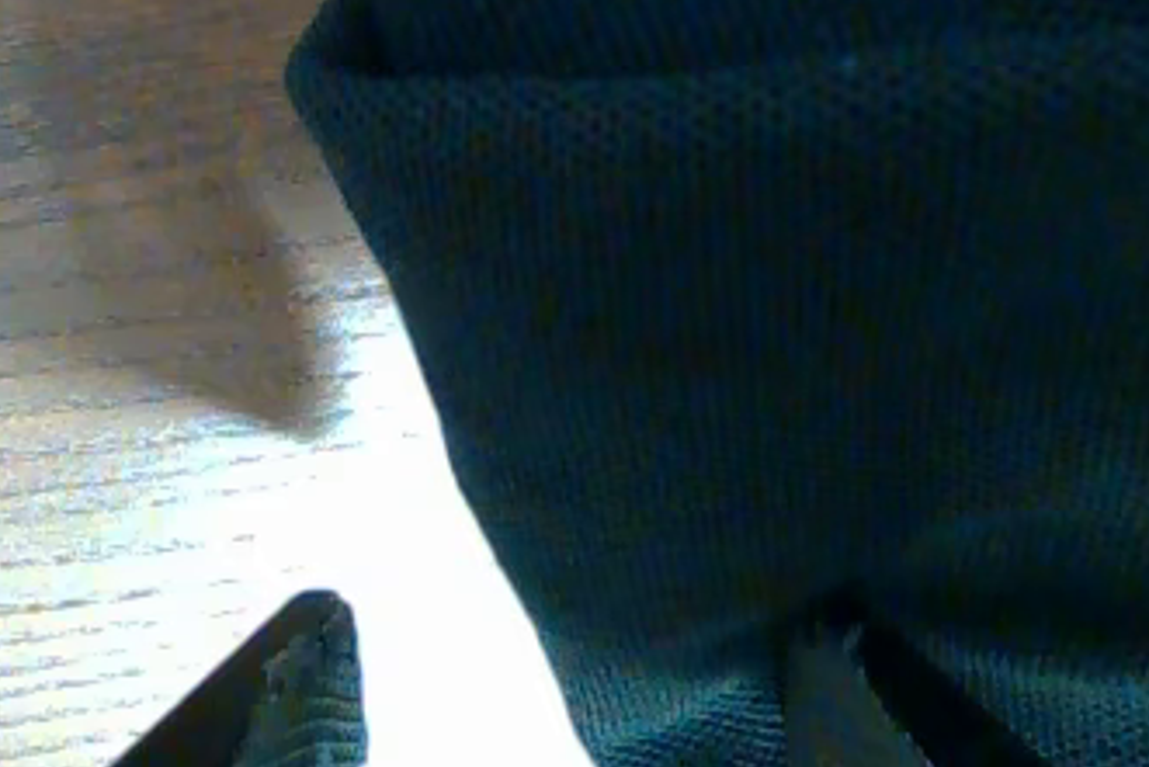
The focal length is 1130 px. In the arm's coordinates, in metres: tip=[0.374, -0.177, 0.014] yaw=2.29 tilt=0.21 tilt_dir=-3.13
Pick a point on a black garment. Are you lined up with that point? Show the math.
Black garment: pixel (987, 67)
Spot straight below the gripper: (561, 634)
Error right in the image ≈ 0.029 m
Error up in the image ≈ 0.049 m
Image right, in the arm's axes = (cos(yaw), sin(yaw)) = (cos(2.29), sin(2.29)) = (-0.659, 0.752)
Image up, in the arm's axes = (-sin(yaw), cos(yaw)) = (-0.752, -0.659)
Move = error right × image right + error up × image up = 0.029 × (-0.659, 0.752) + 0.049 × (-0.752, -0.659) = (-0.056, -0.010) m
New position = tip + move = (0.374, -0.177) + (-0.056, -0.010) = (0.318, -0.187) m
Distance to move = √((-0.056)² + (-0.010)²) = 0.057 m
Lined up (within 0.02 m)? 0.057 ≥ 0.02, so no
